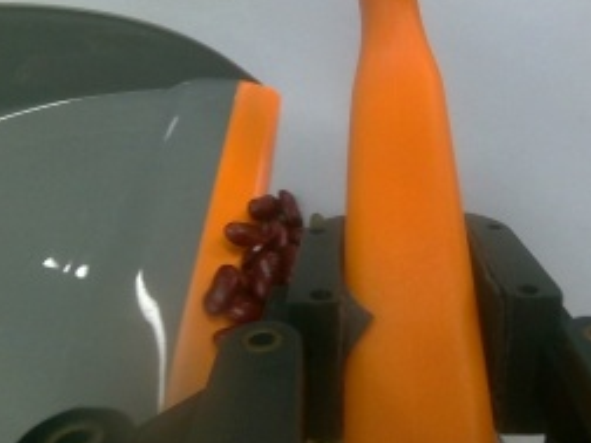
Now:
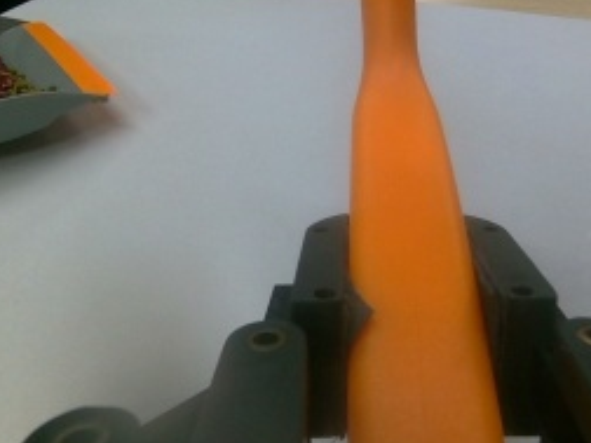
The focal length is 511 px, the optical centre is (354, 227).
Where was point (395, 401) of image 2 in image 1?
moved
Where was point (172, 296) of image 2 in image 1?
hidden
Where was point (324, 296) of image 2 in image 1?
on the gripper
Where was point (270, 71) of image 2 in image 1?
out of view
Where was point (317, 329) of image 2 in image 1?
on the gripper
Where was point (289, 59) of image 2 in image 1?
out of view
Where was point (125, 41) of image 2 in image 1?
out of view
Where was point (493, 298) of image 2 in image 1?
on the gripper
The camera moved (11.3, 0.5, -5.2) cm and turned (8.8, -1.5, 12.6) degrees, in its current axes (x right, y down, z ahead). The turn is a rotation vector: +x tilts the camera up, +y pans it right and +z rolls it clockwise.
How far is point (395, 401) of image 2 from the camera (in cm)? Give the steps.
In image 1: it moved, so can't triangulate
Depth ≈ 7.5 cm
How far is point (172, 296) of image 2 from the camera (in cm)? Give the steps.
In image 1: hidden, so can't triangulate
Depth ≈ 20.7 cm
